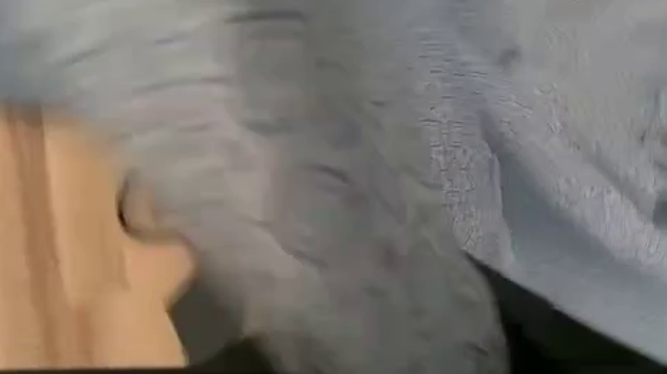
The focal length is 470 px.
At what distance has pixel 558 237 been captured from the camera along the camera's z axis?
0.805 feet

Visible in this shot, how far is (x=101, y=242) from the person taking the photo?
0.305 m

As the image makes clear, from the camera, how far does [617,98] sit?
0.257 m

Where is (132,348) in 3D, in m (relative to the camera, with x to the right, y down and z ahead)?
(-0.121, 0.098, 0.284)

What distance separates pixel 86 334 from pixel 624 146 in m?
0.340

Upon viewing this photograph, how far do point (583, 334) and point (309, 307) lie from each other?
0.133 ft

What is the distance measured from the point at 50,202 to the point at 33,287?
0.184 ft

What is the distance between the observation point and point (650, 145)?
0.248m

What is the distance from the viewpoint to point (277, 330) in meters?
0.066

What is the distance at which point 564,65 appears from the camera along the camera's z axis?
0.268 meters

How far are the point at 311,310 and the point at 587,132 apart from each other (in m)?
0.241

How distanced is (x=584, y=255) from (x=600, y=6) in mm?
151

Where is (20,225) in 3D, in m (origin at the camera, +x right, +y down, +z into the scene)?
(-0.210, 0.026, 0.320)

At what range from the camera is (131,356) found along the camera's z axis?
0.928ft

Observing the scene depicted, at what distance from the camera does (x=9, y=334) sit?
0.305 metres

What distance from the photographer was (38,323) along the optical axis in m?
0.303

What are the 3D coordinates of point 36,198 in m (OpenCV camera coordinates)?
(-0.201, 0.008, 0.323)
